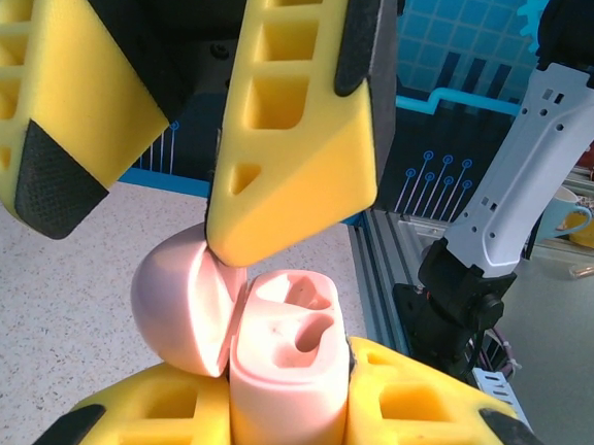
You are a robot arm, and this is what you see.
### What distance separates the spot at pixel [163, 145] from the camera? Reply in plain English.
Roughly 70.4cm from the viewpoint.

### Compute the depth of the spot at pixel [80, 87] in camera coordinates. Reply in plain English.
The depth is 9.7cm.

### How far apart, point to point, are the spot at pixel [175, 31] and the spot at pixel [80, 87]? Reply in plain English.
~4.5cm

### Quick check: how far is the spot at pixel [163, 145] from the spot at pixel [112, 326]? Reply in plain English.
37.1cm or so.

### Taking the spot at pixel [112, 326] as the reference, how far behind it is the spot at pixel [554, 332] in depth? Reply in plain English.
16.1cm.

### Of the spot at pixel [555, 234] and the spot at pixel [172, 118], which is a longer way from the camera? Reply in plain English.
the spot at pixel [555, 234]

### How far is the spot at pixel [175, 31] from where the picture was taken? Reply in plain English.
Roughly 12.8cm.

